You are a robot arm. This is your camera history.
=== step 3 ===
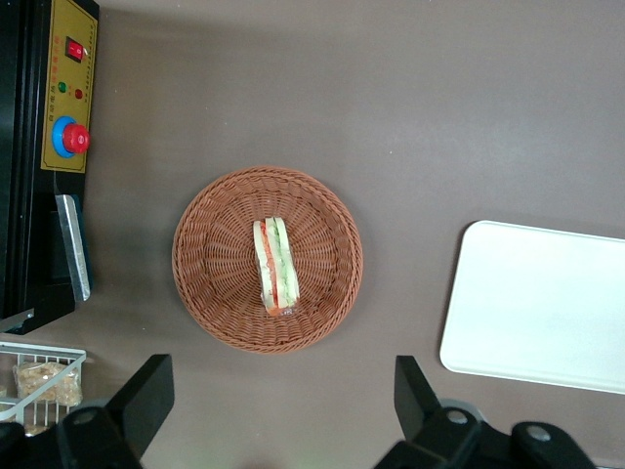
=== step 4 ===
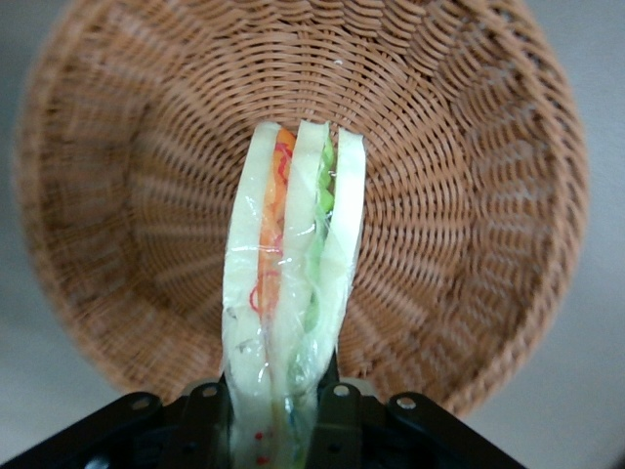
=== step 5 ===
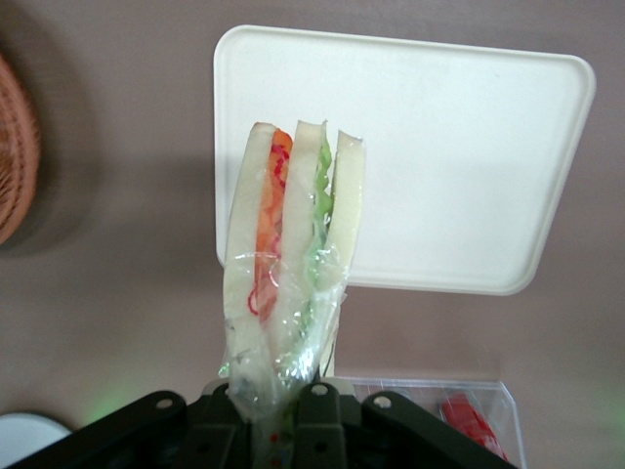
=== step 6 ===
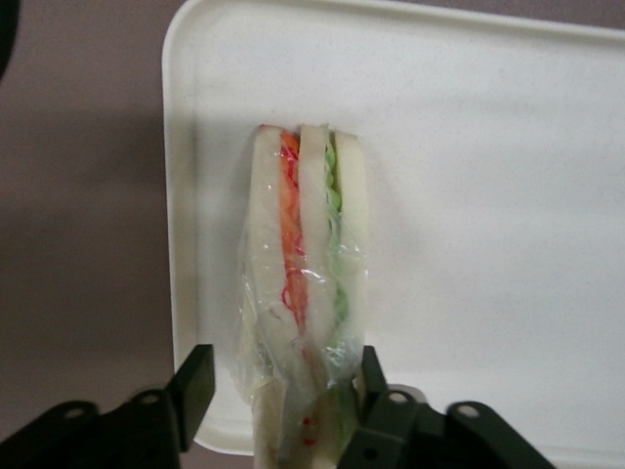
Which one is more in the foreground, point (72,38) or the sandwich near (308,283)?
The sandwich near (308,283)
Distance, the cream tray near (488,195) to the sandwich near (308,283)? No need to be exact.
112 mm
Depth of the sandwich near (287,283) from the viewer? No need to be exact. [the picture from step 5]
131 mm
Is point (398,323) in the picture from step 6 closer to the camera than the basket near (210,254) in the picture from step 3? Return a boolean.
True
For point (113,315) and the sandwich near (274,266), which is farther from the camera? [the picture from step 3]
Point (113,315)
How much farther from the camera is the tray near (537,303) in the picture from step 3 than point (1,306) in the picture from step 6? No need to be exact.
412 mm
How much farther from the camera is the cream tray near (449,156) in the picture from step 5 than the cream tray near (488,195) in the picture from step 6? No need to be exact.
216 mm
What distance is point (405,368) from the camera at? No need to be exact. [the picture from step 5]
519 mm
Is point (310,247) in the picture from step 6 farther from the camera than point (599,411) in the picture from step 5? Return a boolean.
False
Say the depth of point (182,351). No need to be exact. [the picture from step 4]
251 mm
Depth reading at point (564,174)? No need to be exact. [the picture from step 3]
603 mm
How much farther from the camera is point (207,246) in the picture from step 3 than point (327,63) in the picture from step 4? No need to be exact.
413 mm
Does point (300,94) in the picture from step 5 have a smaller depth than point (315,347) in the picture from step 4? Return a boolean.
False
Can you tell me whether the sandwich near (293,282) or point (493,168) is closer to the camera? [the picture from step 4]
The sandwich near (293,282)
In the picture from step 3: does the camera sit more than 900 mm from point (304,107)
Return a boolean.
False
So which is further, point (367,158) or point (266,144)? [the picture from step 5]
Point (367,158)
